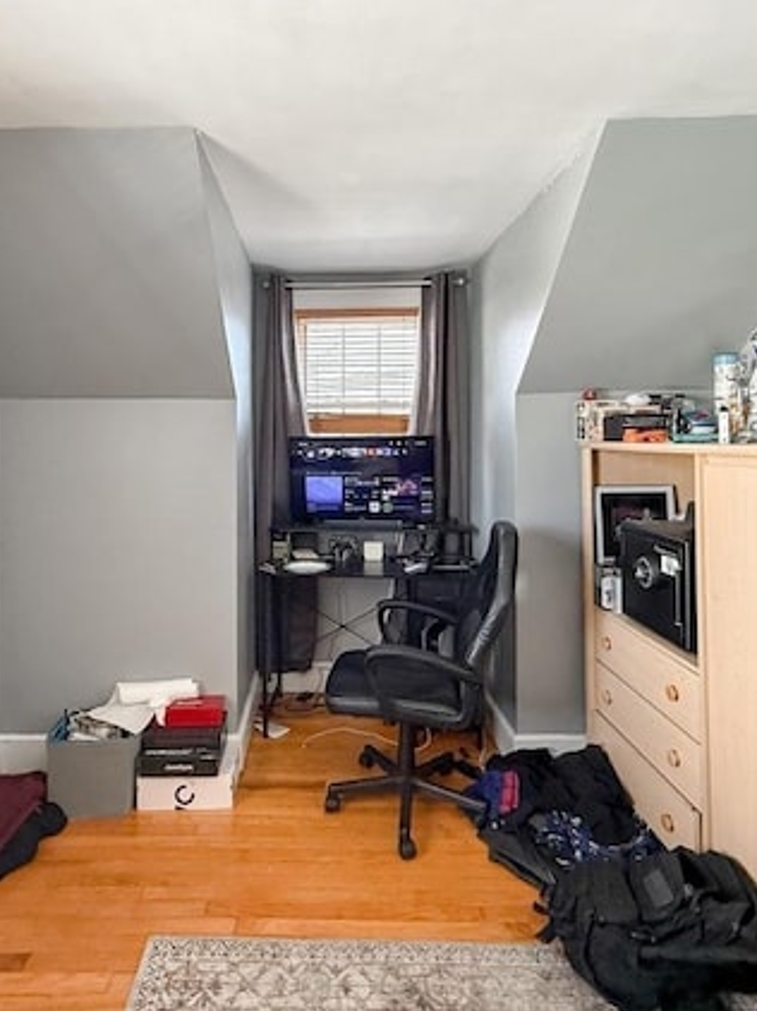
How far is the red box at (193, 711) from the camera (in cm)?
258.4
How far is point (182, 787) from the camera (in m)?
2.459
